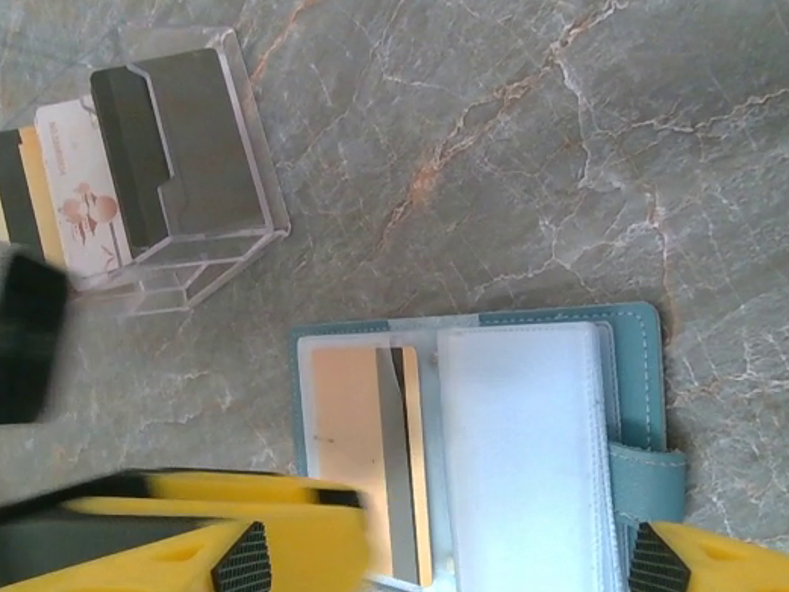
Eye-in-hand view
Would cropping away the right half of the photo leave the pale flowered card located at column 77, row 196 in it?
Answer:
yes
Someone named the side of the brown card located at column 343, row 438 that the brown-and-black card located at column 2, row 188 is on and got it wrong. Which side did they name, right or left?
Answer:
right
